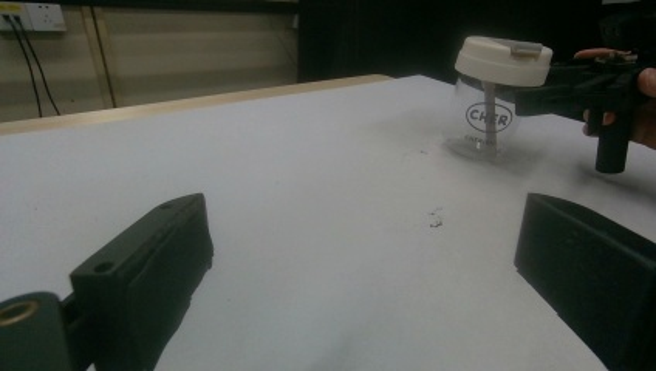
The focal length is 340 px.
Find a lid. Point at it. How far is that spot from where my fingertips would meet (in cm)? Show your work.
Where the fingertips would meet: at (356, 208), depth ≈ 11.4 cm
Lid: at (509, 62), depth ≈ 29.7 cm
Ahead = object depth − fingertip depth = 29.7 − 11.4 = 18.3 cm
Right of the fingertips ≈ 15.2 cm
Down from the fingertips ≈ -11.7 cm
Total distance = √(ahead² + right² + down²) = √(18.3² + 15.2² + (-11.7)²) = 26.5 cm
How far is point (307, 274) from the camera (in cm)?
19.9
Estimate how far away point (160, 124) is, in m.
0.350
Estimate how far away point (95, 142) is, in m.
0.303
